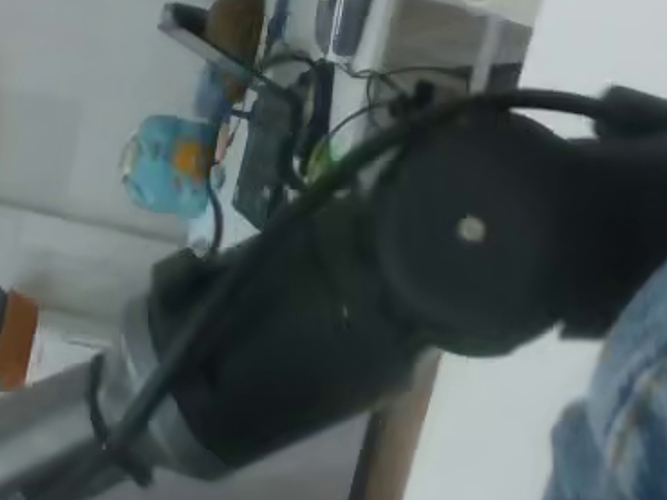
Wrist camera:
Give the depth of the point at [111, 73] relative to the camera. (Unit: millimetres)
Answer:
3335 mm
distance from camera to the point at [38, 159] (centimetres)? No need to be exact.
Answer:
340 cm
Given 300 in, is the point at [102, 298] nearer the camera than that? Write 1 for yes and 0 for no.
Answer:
1
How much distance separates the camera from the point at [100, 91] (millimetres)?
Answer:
3344 mm
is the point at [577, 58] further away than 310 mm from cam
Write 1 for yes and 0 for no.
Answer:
1
